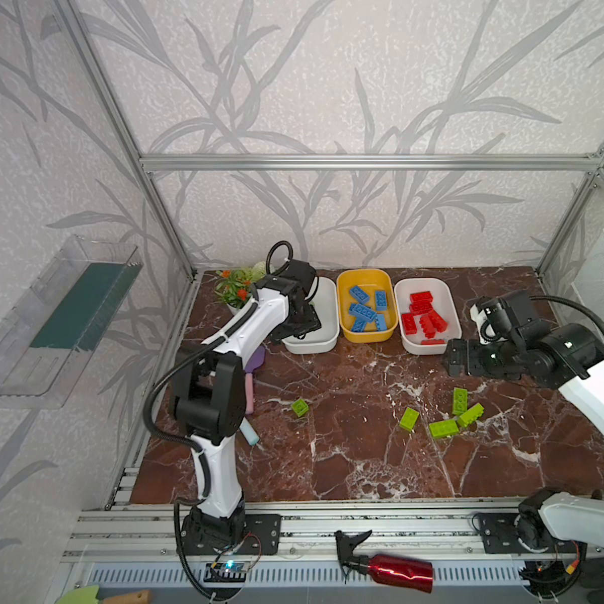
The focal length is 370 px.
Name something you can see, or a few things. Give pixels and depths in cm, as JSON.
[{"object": "small green lego brick", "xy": [410, 417], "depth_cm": 90.1}, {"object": "red spray bottle", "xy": [379, 568], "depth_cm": 68.0}]
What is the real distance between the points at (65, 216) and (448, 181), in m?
0.91
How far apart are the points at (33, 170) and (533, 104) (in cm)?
105.0
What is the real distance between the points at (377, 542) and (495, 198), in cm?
92.4
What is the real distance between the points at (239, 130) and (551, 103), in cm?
75.0
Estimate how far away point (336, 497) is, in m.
0.80
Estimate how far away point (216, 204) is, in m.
1.07
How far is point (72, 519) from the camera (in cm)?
76.1
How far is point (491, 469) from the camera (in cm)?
83.5
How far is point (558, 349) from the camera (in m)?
0.47
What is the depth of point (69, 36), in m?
0.73
